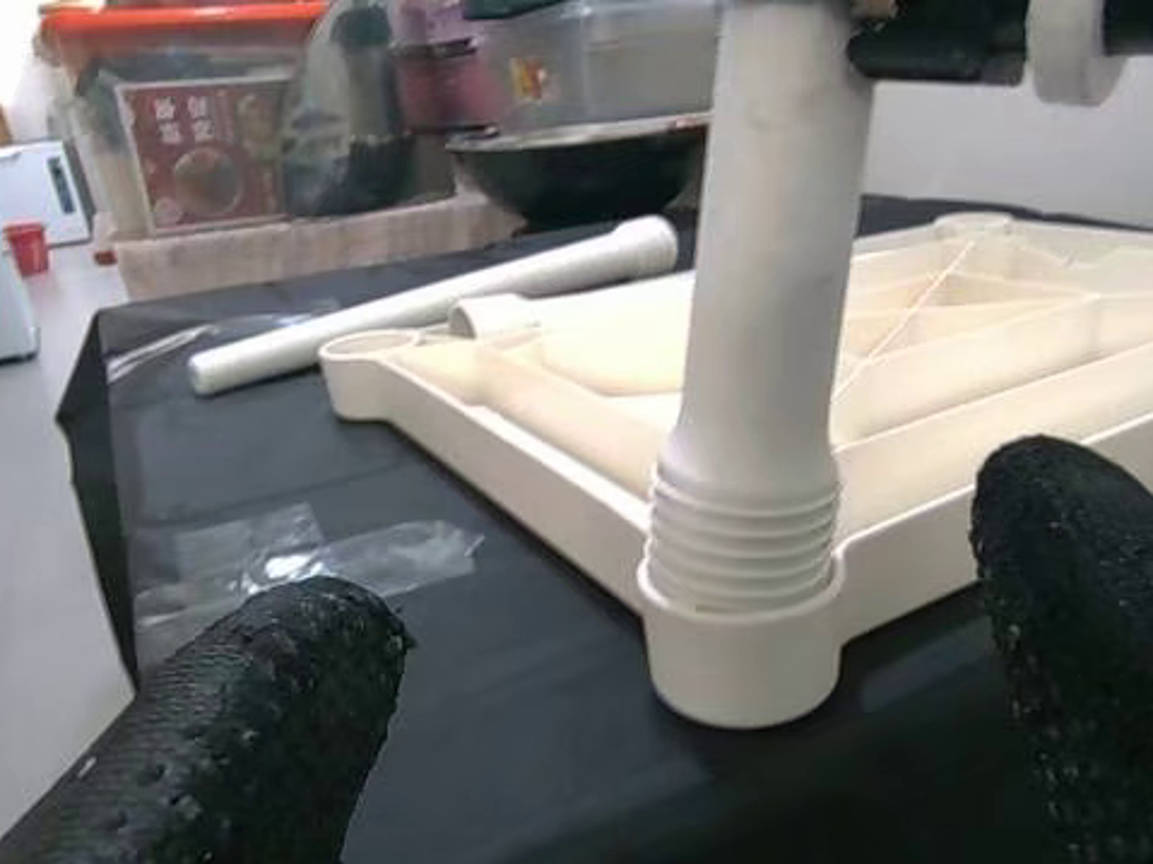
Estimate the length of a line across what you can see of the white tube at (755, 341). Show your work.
Real size ≈ 17.3 cm
Edge pixels: (732, 726), (776, 0)
Size in the image = sqrt((776 - 732)^2 + (726 - 0)^2) = 727 px
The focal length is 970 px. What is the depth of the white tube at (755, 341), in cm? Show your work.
Depth = focal length * real size / size in the image = 970 * 17.3 / 727 = 23.1 cm
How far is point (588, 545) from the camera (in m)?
0.345
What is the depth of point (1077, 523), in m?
0.081
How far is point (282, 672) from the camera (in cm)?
7.7
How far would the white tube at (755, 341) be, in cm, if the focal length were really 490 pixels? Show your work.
Depth = focal length * real size / size in the image = 490 * 17.3 / 727 = 11.7 cm
